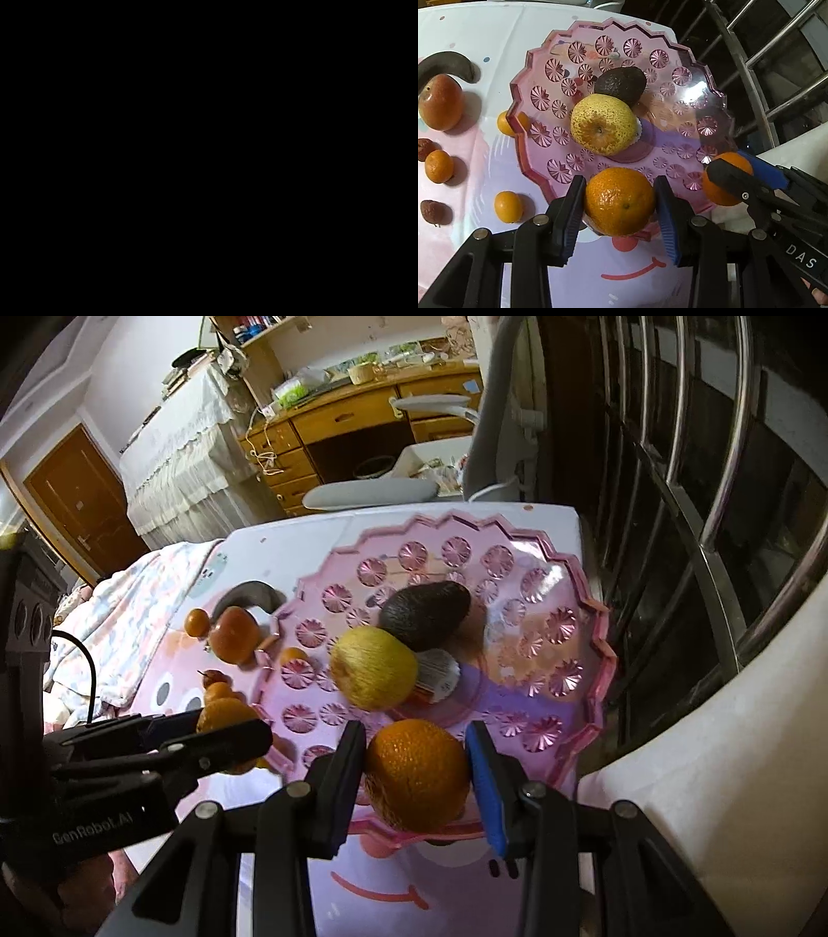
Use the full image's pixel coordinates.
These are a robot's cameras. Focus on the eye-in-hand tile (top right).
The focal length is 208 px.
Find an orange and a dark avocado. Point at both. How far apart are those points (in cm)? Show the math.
Orange: pixel (619, 201), depth ≈ 9.3 cm
Dark avocado: pixel (621, 83), depth ≈ 24.1 cm
Gap in the image plane ≈ 8.8 cm
Depth gap = 24.1 - 9.3 = 14.8 cm
Total distance = √(gap in the image plane² + depth gap²) = √(8.8² + 14.8²) = 17.2 cm
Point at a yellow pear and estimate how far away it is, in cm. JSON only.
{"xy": [603, 125], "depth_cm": 20.2}
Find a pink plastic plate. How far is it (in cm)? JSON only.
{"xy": [689, 89], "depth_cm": 29.1}
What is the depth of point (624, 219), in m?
0.092
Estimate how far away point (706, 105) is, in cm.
27.8
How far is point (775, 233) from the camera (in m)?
0.069
